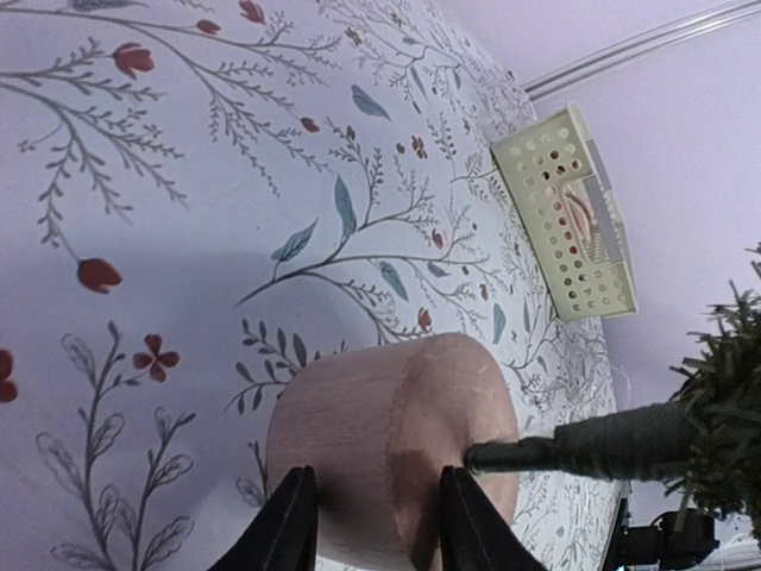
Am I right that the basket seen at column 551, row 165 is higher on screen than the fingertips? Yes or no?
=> Yes.
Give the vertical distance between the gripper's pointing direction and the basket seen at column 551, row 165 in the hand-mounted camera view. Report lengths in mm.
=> 38 millimetres up.
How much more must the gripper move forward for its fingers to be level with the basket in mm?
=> Around 271 millimetres.
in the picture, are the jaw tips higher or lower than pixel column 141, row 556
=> Higher.
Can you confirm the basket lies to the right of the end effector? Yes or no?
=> Yes.
